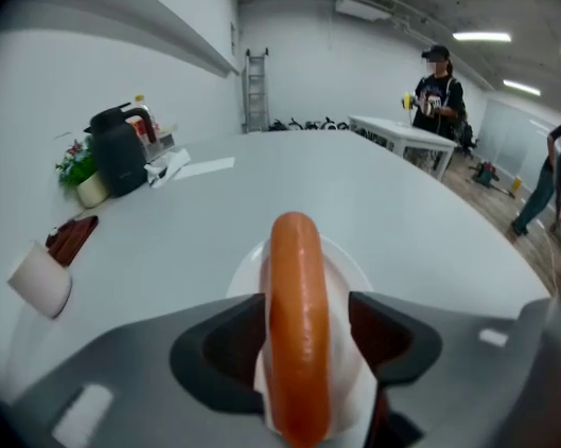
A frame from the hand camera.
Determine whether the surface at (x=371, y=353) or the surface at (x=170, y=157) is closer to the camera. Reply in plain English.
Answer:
The surface at (x=371, y=353) is closest.
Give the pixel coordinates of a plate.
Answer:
(x=340, y=261)
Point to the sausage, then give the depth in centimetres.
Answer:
(x=297, y=337), 8.3cm
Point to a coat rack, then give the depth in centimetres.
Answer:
I can't tell, because I don't see any coat rack.
